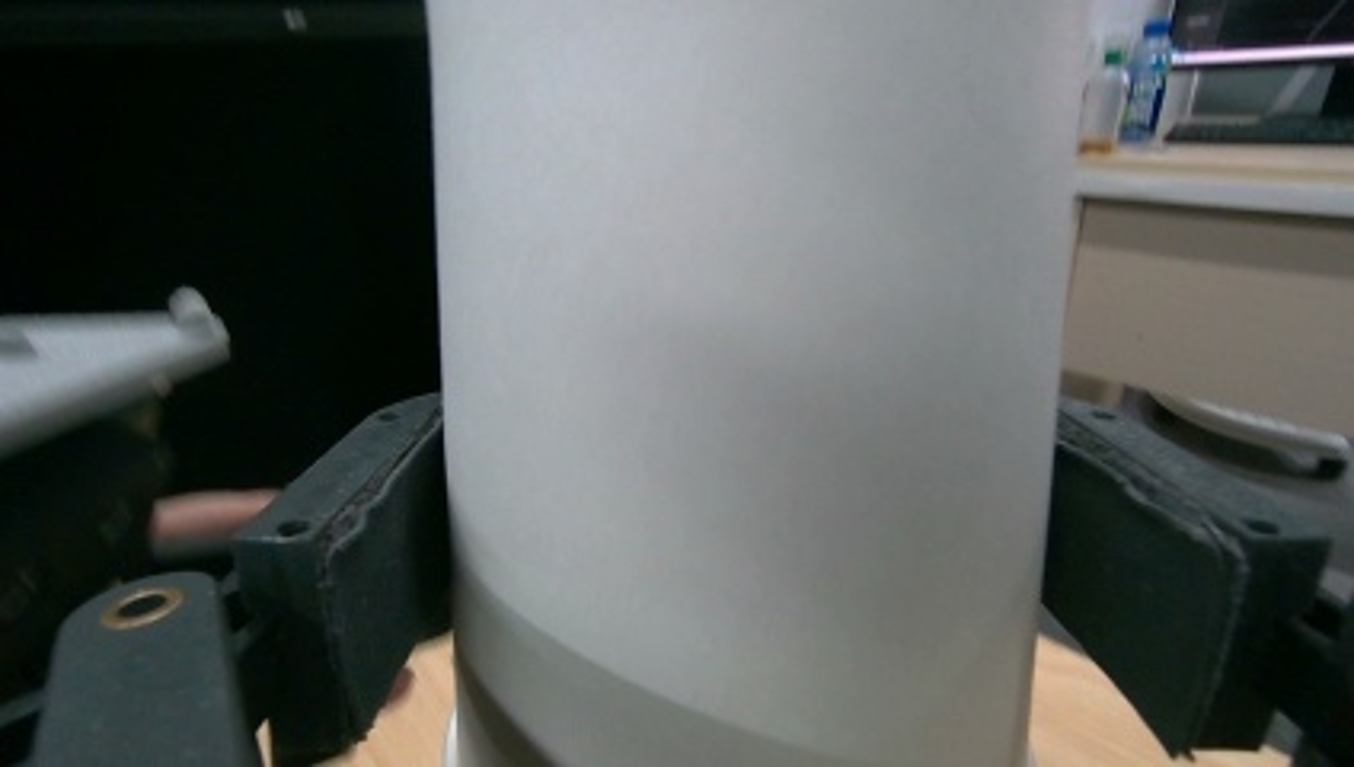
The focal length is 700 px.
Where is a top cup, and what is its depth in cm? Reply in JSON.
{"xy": [752, 385], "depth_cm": 5.9}
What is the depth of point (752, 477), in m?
0.061
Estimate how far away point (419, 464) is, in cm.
8.0
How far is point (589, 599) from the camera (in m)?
0.067
